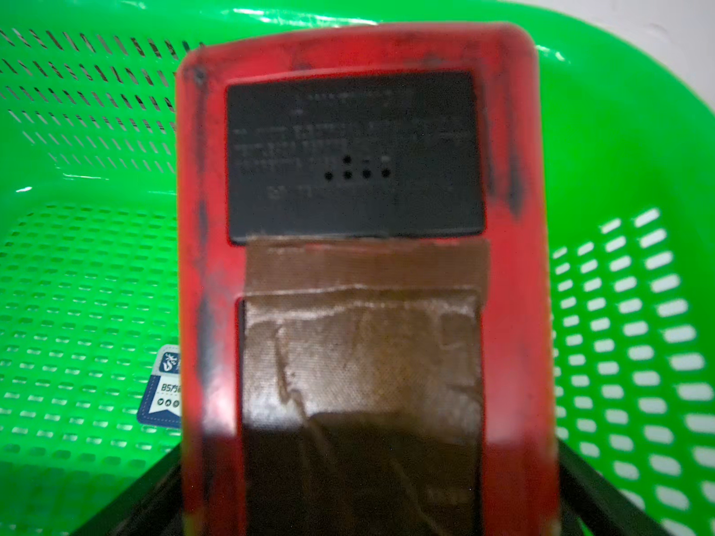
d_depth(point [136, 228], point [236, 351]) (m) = 0.128
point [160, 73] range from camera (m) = 0.144
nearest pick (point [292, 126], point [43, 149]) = point [292, 126]
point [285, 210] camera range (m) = 0.061
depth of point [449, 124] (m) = 0.059
